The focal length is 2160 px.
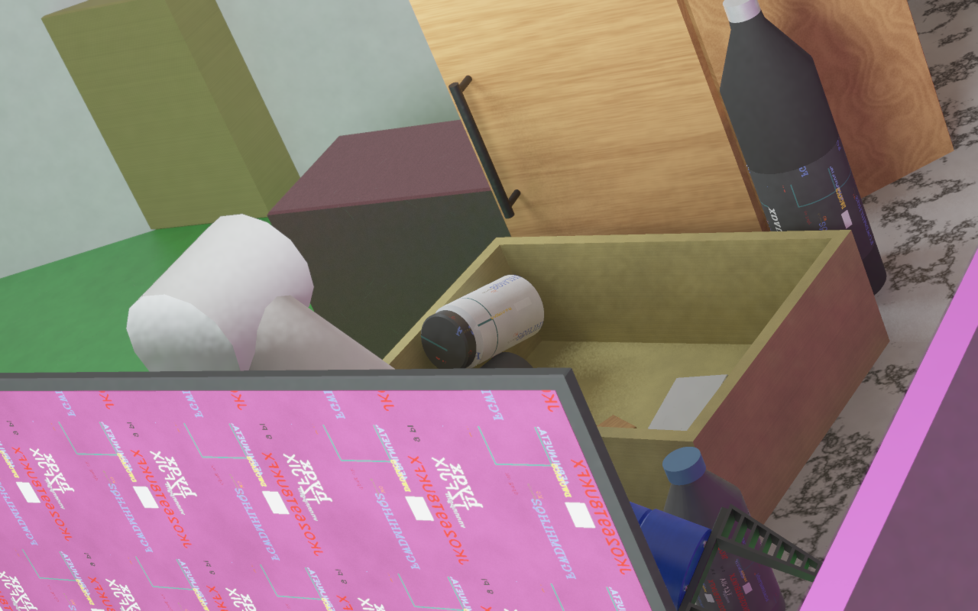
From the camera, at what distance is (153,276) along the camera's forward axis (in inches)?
197.40

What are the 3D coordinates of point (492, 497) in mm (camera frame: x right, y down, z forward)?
(2, 105, 1177)

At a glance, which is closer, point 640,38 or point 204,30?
point 640,38

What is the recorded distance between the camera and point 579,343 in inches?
84.39

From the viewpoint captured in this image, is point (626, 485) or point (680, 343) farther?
point (680, 343)

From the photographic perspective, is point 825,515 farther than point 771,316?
No

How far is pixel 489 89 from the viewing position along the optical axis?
2.192 meters

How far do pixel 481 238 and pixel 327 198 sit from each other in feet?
1.010

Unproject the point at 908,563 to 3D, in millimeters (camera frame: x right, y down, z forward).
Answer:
(188, 116, 968)

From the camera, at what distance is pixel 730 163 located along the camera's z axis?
2.128 m

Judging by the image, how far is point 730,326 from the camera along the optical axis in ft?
6.624

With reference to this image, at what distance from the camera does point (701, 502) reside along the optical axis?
1.611m

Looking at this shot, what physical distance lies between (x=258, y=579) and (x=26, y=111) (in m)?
3.950

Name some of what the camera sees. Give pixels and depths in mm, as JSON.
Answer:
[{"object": "bottle", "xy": [791, 135], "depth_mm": 1928}]

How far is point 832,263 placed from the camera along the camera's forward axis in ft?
6.109

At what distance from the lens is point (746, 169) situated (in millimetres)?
2146

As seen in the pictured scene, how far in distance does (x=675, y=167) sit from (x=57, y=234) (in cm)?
336.8

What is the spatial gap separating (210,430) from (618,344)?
2.926 ft
